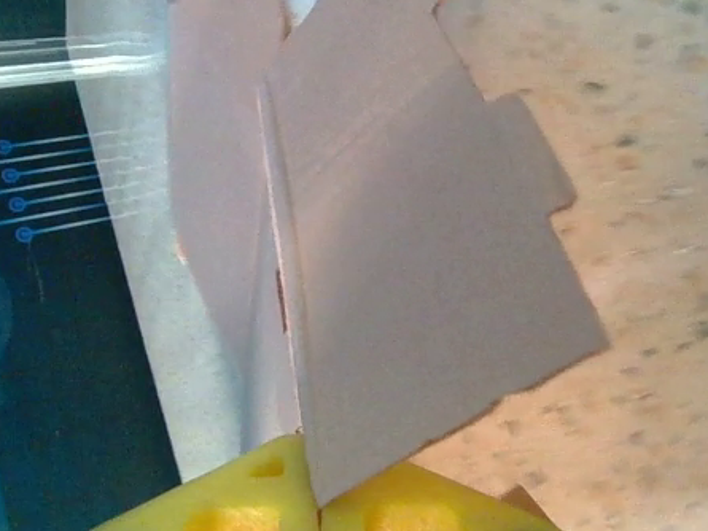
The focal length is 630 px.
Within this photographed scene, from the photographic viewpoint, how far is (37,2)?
65.0 centimetres

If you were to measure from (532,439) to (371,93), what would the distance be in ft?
0.27

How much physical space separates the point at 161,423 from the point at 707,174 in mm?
684

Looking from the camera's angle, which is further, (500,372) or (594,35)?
(594,35)

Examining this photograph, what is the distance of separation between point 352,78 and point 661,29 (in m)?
0.05

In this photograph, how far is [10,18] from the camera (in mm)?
658

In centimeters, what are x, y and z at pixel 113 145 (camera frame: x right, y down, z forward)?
(-21.3, -10.7, 53.6)

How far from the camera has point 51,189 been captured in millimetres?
706

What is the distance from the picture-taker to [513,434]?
14.6cm

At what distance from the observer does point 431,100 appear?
10.1 centimetres

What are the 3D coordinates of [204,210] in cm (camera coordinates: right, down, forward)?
(-7.5, -2.7, 30.6)

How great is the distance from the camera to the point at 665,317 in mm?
105

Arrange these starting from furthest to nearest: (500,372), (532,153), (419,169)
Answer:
(532,153), (419,169), (500,372)

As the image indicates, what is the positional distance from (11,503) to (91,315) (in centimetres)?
20.5

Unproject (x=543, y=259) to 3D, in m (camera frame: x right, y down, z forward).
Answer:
(0.022, -0.001, 0.076)

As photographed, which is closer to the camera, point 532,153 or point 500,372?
point 500,372

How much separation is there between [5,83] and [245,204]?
0.60 metres

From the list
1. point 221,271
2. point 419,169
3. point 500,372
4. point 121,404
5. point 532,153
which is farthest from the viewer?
point 121,404

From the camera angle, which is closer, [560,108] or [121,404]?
[560,108]

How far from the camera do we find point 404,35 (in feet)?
0.37

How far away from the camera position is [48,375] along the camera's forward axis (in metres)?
0.65

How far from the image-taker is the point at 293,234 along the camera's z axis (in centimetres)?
11.0

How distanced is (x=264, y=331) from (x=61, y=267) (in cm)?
50.3
